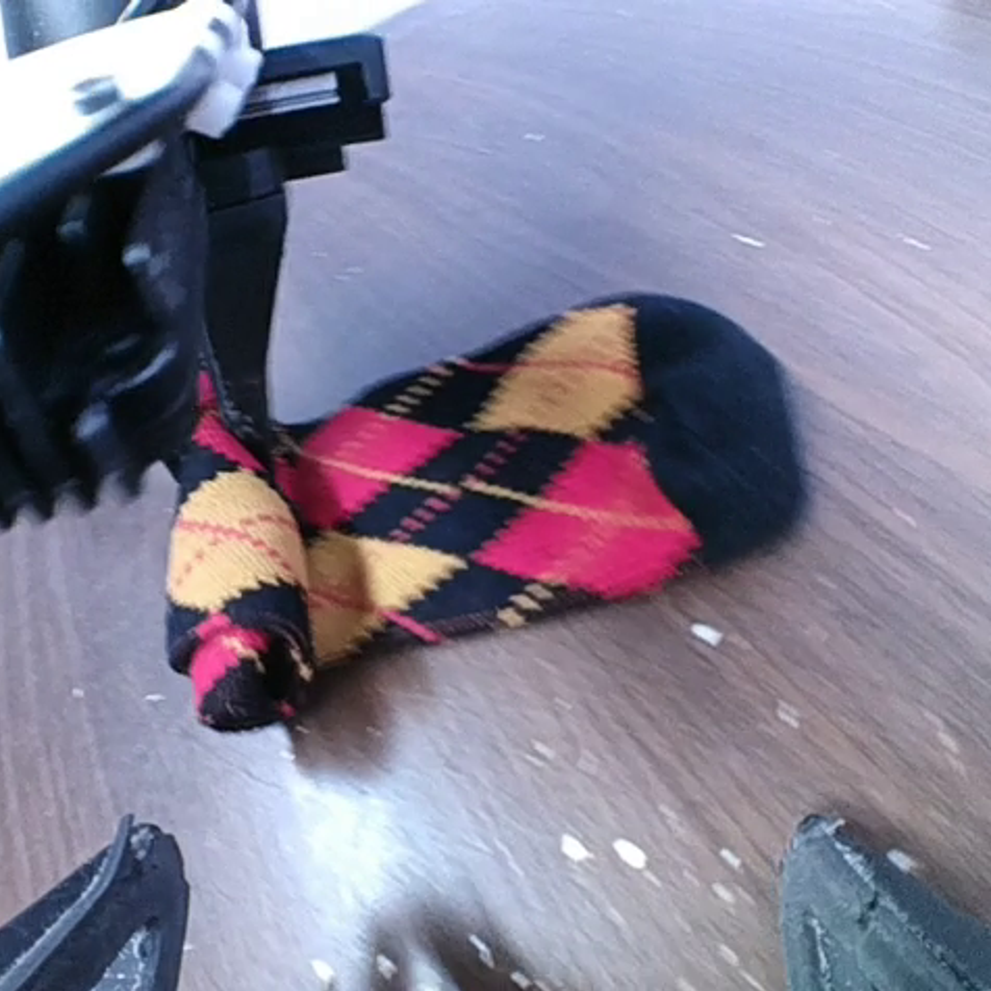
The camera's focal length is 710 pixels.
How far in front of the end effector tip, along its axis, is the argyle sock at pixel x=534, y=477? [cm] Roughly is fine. Approx. 8 cm.
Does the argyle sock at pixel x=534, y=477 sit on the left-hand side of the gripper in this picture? No.
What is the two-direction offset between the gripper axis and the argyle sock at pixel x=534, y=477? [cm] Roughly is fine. Right: 1 cm, then up: 3 cm.
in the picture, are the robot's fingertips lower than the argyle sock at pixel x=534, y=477 Yes.
